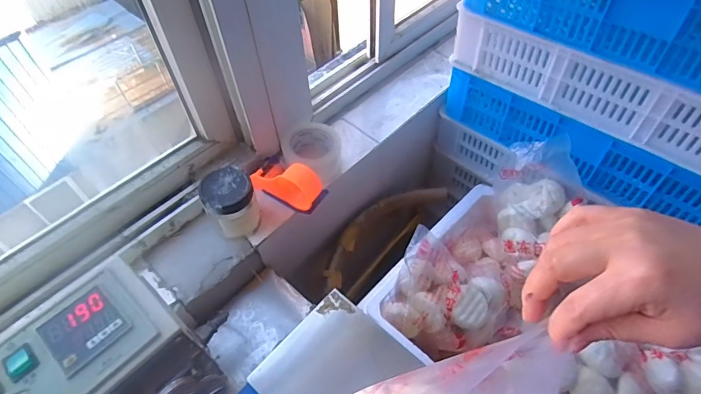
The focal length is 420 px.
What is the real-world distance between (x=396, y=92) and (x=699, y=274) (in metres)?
0.80

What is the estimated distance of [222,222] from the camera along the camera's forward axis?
27.47 inches

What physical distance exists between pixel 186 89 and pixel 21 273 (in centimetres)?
37.3

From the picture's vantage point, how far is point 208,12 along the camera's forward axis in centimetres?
59.4

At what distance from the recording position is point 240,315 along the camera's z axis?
28.21 inches

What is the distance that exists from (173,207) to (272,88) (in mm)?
272

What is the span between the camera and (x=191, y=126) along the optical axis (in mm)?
746

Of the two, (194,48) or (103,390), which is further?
(194,48)

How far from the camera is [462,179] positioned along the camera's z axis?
41.93 inches

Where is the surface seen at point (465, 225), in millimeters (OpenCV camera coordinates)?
(247, 62, 907)

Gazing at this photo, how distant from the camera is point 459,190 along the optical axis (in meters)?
1.10

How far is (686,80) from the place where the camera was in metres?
0.61

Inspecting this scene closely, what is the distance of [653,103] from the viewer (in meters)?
0.65

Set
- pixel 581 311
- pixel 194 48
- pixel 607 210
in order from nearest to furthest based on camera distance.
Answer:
pixel 581 311 < pixel 607 210 < pixel 194 48

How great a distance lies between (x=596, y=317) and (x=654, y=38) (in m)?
0.56

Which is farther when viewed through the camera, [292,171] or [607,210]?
[292,171]

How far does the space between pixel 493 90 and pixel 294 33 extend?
1.347 feet

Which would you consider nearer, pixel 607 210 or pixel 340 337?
pixel 607 210

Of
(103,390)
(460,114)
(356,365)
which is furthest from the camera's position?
(460,114)

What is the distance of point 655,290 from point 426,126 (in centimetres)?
81.0

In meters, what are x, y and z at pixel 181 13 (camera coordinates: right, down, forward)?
(-0.244, -0.265, 0.610)

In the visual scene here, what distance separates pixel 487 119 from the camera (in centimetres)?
91.0

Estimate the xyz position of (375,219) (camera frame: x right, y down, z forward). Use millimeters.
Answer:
(60, 55, 1001)
